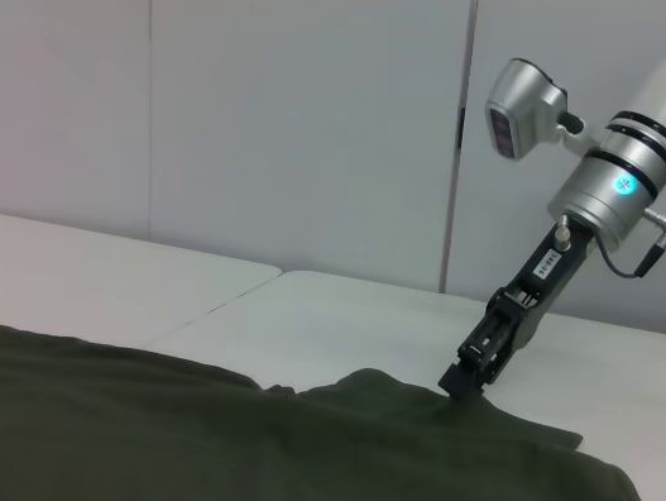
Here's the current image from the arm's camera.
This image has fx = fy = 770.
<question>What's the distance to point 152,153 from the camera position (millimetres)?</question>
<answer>935</answer>
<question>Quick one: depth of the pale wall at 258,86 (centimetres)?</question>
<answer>86.4</answer>
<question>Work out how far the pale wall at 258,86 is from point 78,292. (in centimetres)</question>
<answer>29.9</answer>
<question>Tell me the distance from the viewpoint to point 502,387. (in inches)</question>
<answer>23.6</answer>
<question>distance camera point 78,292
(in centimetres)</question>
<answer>75.4</answer>
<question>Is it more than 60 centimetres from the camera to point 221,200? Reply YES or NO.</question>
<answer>YES</answer>
